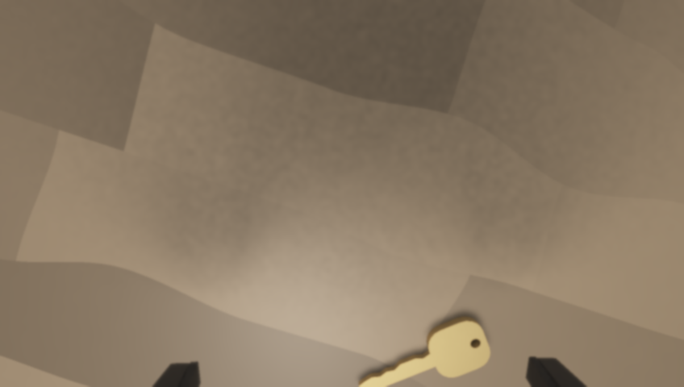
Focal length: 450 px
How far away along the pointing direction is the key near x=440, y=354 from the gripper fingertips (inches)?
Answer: 1.2 in.
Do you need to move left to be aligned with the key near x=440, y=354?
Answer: Nope.
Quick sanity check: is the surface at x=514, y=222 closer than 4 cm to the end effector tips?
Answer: Nope.
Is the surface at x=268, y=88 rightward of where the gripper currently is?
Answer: Nope.
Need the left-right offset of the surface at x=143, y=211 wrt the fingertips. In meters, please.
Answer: 0.073 m left.
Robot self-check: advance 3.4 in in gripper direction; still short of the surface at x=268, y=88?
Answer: Nope.
